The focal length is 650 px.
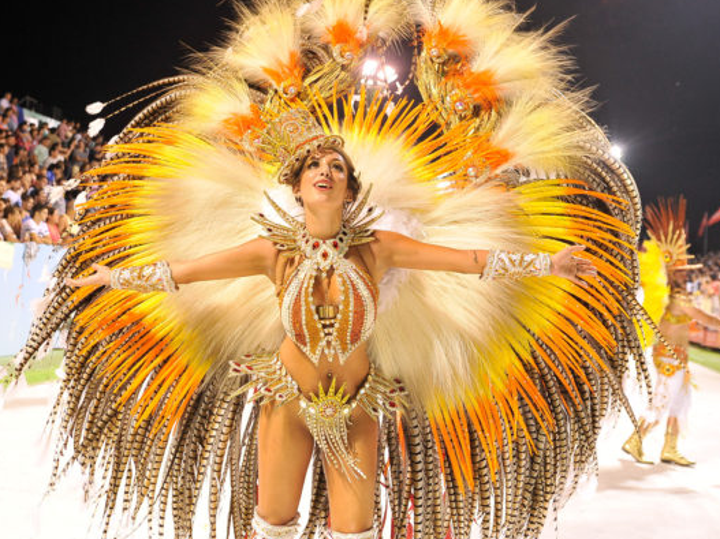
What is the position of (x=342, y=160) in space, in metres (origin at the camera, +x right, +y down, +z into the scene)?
(-0.05, -0.30, 1.78)

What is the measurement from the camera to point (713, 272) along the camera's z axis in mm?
23349

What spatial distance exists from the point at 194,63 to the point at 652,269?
11.9 ft

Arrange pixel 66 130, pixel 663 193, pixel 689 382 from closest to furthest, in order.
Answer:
pixel 689 382, pixel 66 130, pixel 663 193

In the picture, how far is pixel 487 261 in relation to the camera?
1777 millimetres

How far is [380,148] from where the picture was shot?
1923 mm

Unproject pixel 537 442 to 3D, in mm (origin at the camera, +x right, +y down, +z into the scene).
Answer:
(542, 529, 2031)

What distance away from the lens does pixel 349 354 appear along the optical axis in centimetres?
181

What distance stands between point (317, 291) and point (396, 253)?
0.25 meters

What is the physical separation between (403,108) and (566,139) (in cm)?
50

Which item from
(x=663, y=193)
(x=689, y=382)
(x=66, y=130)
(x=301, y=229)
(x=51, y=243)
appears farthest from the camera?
(x=663, y=193)

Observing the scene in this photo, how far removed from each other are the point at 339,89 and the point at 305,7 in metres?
0.27

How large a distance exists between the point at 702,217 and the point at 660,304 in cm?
3522

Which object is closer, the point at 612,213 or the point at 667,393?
the point at 612,213

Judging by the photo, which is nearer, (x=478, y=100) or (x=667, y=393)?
(x=478, y=100)

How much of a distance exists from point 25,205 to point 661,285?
7.51 metres

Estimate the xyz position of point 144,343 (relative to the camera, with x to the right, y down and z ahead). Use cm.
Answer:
(-67, 23, 198)

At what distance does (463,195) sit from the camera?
6.41 ft

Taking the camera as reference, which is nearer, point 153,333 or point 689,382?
point 153,333

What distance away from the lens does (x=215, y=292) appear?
1.98 metres

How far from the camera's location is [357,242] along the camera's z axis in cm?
182

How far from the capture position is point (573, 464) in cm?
212

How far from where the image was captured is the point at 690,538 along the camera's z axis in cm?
310
